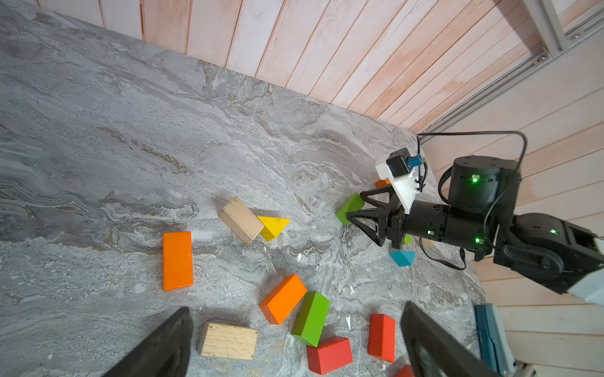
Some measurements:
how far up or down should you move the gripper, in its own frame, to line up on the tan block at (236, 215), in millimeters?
70 mm down
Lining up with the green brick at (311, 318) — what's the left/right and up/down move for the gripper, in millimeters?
21 mm right, 187 mm down
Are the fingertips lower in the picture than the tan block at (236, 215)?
yes
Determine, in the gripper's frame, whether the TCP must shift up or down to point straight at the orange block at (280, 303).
down
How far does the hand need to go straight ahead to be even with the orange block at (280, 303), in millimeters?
124 mm
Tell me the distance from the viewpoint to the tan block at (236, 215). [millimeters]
292 mm
